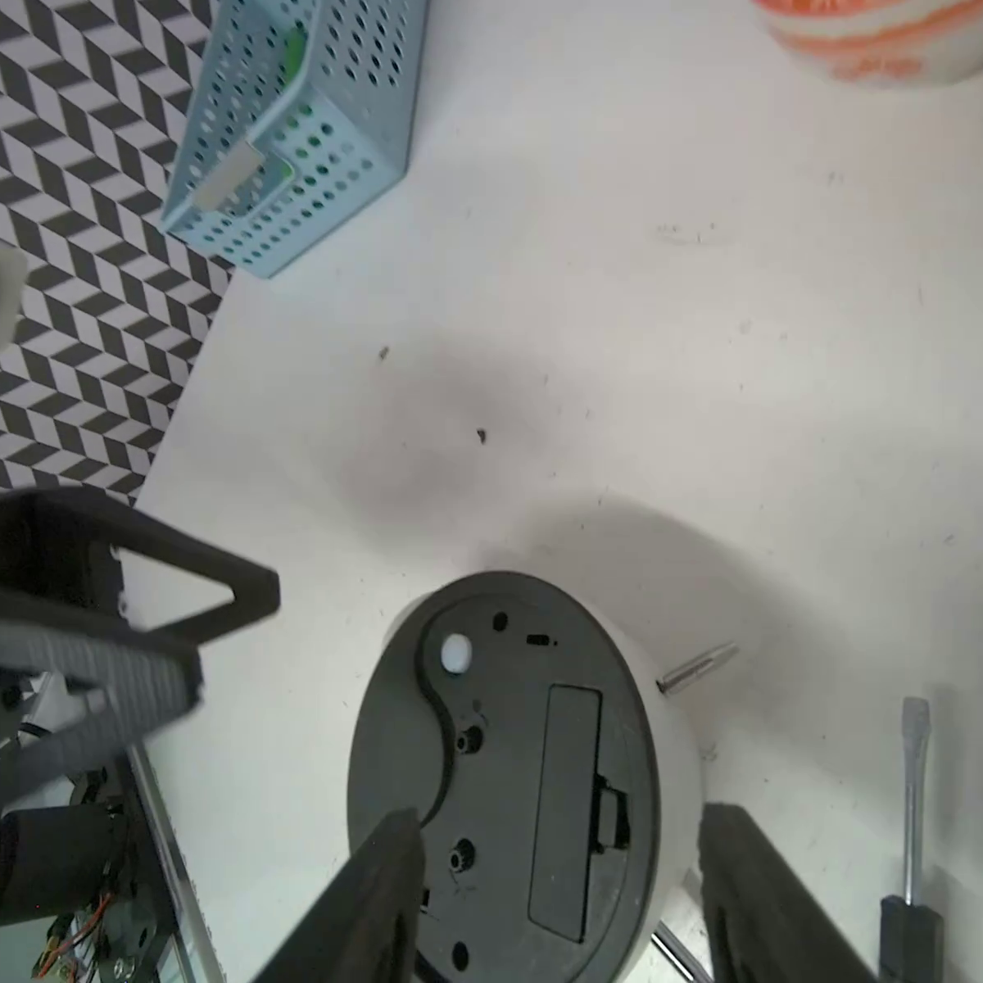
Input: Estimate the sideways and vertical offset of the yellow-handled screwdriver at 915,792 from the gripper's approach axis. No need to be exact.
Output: To center the yellow-handled screwdriver at 915,792 on the tool axis, the gripper moves 9 cm to the right and 3 cm down.
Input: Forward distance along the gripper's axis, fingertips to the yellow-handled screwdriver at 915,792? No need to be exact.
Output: Along the gripper's pointing direction, the yellow-handled screwdriver at 915,792 lies ahead of the fingertips by 3 cm.
